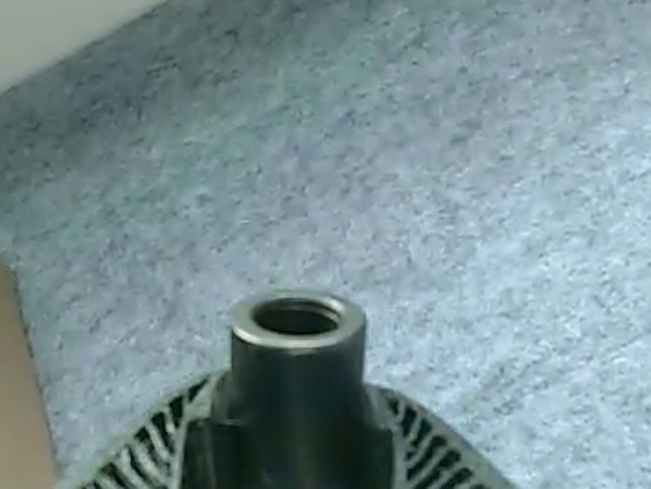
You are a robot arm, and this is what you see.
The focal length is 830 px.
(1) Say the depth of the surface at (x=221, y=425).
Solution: 10.6cm.
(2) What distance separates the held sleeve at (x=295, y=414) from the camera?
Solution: 10.3cm.
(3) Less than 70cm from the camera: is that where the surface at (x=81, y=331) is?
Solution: Yep.
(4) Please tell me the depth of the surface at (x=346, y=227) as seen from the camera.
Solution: 27.6cm.
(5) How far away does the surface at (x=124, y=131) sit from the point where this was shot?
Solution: 36.9cm.
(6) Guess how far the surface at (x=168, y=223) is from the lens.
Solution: 31.5cm.
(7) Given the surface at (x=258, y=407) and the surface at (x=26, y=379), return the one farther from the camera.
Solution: The surface at (x=26, y=379).
